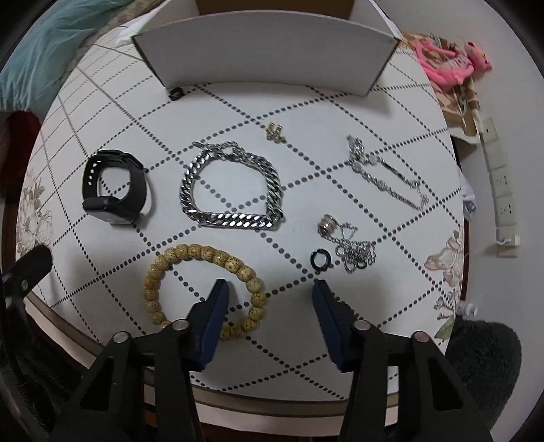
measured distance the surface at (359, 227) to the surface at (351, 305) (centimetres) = 5.2
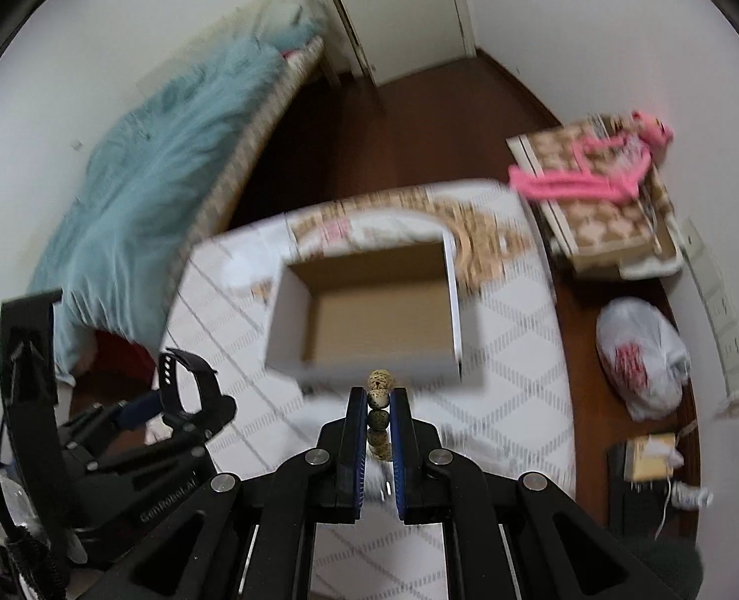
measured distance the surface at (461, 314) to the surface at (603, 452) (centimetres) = 59.4
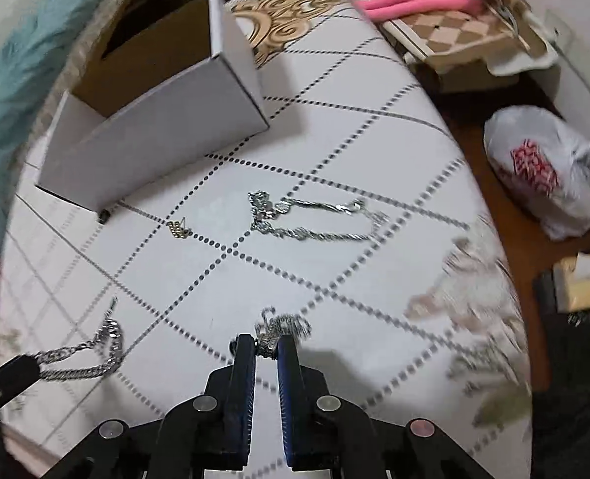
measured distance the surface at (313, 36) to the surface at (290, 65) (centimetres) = 4.2
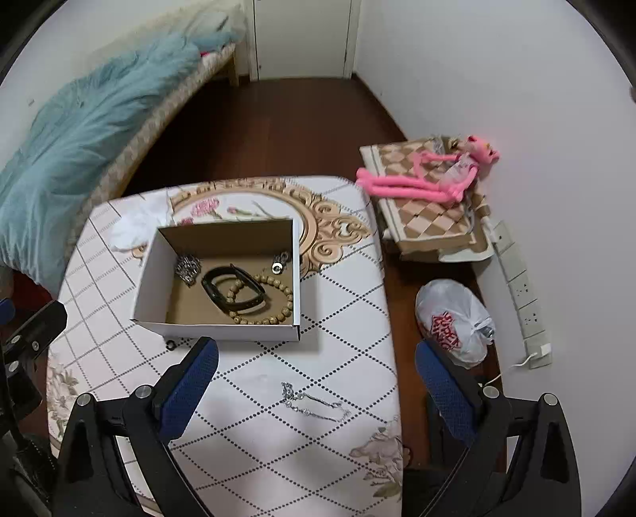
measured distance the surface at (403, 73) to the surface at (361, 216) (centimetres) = 122.7
